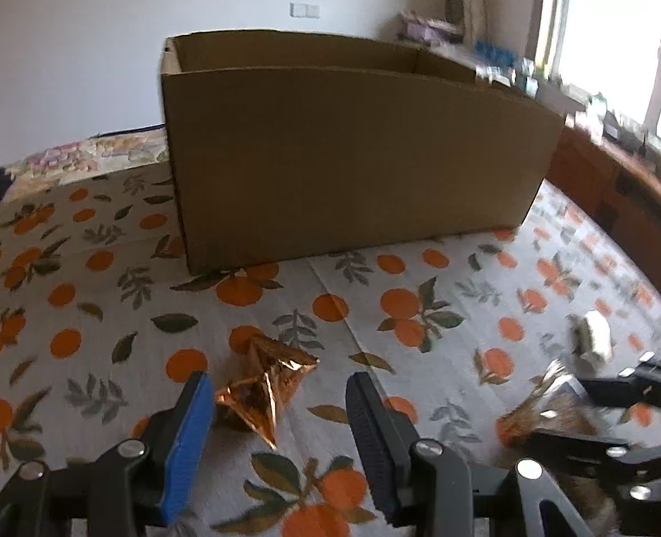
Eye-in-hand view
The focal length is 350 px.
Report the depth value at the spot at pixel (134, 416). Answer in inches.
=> 5.2 in.
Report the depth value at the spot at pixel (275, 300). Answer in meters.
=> 0.199 m.
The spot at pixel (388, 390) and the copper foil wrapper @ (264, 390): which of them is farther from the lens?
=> The spot at pixel (388, 390).
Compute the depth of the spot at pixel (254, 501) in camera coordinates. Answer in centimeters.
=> 11.6 cm.
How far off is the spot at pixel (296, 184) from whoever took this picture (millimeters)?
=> 185 mm.
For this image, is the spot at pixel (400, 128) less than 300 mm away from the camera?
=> Yes.
